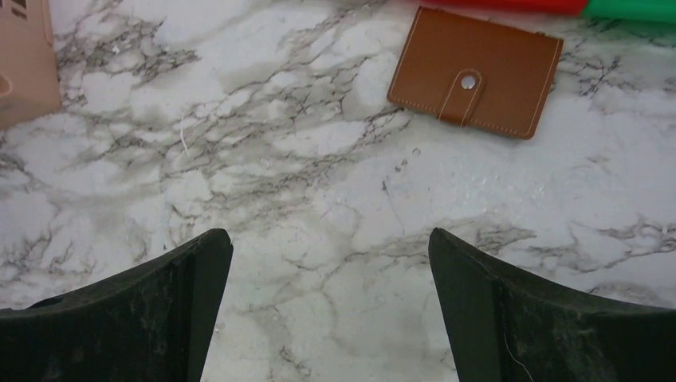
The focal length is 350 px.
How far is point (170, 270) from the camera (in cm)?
9.8
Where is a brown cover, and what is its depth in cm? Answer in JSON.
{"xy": [458, 47], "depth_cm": 24.7}
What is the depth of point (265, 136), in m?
0.287
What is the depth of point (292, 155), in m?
0.280
